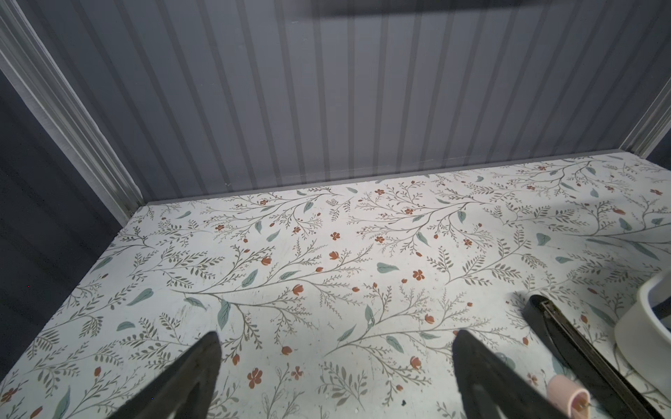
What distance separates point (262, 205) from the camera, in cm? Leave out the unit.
47.1
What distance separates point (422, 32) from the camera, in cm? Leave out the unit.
40.5
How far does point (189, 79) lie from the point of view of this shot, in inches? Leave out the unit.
16.0
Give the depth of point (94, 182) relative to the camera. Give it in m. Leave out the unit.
0.451
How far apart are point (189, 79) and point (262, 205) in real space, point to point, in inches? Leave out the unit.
9.4
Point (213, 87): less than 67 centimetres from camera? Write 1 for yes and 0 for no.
1
